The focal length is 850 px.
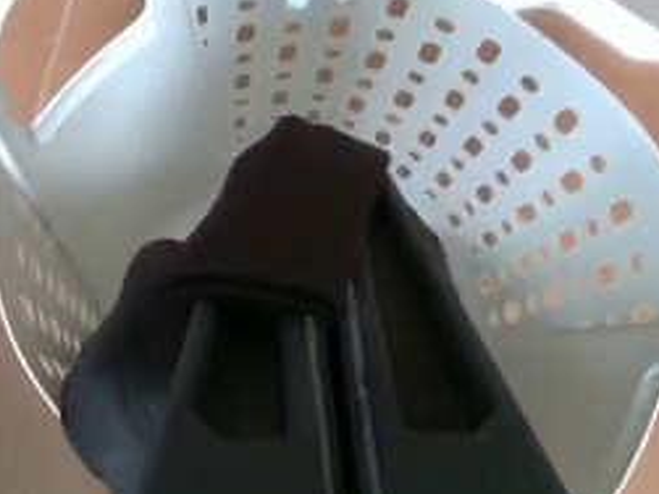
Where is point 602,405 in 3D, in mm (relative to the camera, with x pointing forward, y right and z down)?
(552, 167, 97)

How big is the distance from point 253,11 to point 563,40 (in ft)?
1.460

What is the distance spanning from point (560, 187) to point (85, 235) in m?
0.346

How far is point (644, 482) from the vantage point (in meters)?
0.803

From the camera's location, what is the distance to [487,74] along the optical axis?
23.80 inches

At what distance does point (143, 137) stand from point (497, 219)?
289 mm

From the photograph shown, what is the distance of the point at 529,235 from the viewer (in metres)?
0.670

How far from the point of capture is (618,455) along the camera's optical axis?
20.23 inches

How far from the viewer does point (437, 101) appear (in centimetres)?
65.8

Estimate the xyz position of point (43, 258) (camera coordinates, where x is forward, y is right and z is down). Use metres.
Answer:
(0.548, -0.188, 0.008)

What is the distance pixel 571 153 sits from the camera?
59.5 centimetres

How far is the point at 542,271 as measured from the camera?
66.4cm

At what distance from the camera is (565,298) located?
635 millimetres

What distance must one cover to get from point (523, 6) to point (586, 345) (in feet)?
1.397

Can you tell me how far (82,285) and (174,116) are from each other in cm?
14.9

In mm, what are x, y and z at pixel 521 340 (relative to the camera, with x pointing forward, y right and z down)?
(696, 149, 72)

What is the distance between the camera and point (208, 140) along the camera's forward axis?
28.29 inches

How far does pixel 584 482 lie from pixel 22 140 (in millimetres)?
389
